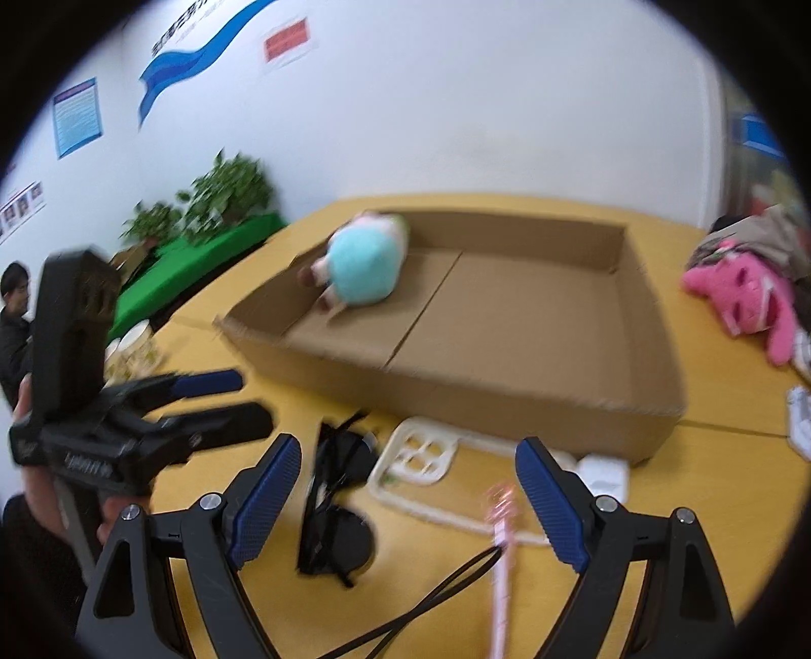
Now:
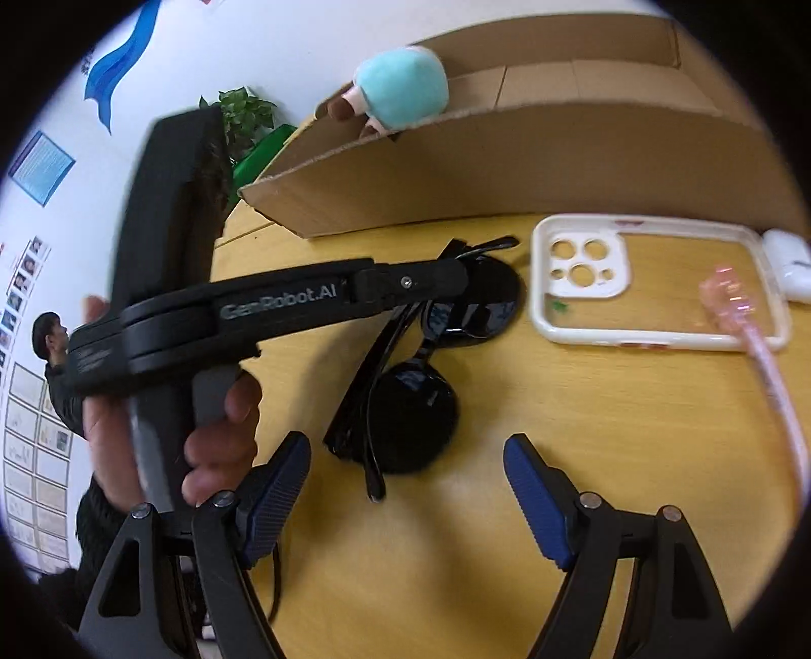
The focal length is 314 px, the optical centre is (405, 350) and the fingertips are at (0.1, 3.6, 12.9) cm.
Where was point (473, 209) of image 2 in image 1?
[370, 402]
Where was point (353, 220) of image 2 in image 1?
[291, 378]
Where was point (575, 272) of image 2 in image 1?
[412, 461]
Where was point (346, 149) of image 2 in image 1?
[288, 347]
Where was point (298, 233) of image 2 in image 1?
[252, 363]
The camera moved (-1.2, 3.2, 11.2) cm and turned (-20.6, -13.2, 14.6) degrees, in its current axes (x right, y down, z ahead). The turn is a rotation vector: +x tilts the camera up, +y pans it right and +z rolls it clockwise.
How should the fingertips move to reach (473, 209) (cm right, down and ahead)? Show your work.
In image 1: (370, 402)
Lens distortion: too large to triangulate
Depth by eye: about 17.6 cm
Right of the camera: about 4.1 cm
Down from the camera: about -8.7 cm
Offset = (right, down, depth) - fingertips = (4.1, -8.7, 17.6) - (0.1, 3.6, 12.9) = (4.0, -12.3, 4.7) cm
Would the fingertips close on that exact spot? no
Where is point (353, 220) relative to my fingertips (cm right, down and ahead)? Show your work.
In image 1: (291, 378)
Lens distortion: too large to triangulate
Depth by eye: about 22.3 cm
Right of the camera: about -4.0 cm
Down from the camera: about -9.9 cm
Offset = (right, down, depth) - fingertips = (-4.0, -9.9, 22.3) - (0.1, 3.6, 12.9) = (-4.1, -13.5, 9.4) cm
Would the fingertips close on that exact spot? no
